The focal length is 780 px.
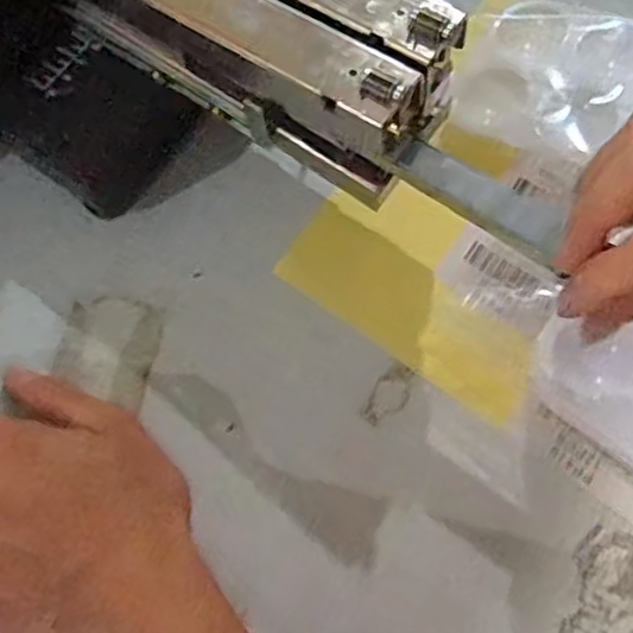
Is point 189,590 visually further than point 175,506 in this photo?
No

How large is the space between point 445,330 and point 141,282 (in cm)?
13.9

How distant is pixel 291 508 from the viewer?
33.1 cm

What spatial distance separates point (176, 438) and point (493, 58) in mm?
229

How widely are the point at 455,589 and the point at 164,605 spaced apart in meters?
0.115

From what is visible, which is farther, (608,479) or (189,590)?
(608,479)

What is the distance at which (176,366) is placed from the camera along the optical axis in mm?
346

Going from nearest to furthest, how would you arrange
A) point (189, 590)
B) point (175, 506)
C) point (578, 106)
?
point (189, 590) → point (175, 506) → point (578, 106)

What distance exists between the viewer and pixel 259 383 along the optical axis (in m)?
0.343

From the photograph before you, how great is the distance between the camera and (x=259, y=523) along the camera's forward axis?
1.077 ft

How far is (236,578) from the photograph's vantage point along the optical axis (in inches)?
12.71

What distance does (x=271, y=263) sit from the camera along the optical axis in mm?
357

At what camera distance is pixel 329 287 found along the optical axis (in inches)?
13.91

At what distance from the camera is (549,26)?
0.366m

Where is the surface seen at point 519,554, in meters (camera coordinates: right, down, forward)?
(0.079, 0.091, 0.324)

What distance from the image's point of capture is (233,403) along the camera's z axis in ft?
1.118

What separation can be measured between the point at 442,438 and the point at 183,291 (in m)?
0.130

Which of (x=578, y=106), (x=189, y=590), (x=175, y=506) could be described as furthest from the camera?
(x=578, y=106)

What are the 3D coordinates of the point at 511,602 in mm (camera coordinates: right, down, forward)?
(74, 108, 321)

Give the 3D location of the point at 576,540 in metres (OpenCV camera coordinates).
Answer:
(0.102, 0.086, 0.325)

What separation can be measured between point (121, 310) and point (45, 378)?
0.043 metres

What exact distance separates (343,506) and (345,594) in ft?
0.105
